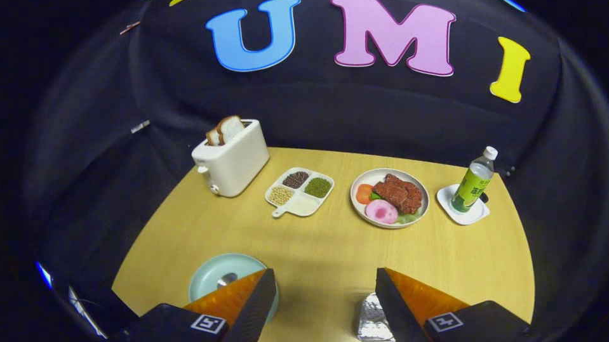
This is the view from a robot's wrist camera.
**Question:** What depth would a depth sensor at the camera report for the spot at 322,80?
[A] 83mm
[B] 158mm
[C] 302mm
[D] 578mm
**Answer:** D

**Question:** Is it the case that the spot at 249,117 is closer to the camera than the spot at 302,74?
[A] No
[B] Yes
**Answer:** A

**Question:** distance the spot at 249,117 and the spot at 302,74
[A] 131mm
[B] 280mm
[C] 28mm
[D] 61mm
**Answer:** B

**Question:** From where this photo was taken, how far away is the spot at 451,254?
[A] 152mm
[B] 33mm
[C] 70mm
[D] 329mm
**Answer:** D

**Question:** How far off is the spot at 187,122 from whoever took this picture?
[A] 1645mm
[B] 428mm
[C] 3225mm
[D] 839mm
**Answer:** D

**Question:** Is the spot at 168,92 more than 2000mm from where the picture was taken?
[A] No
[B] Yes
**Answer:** A

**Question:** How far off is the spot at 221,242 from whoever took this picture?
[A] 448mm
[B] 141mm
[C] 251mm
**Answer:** A

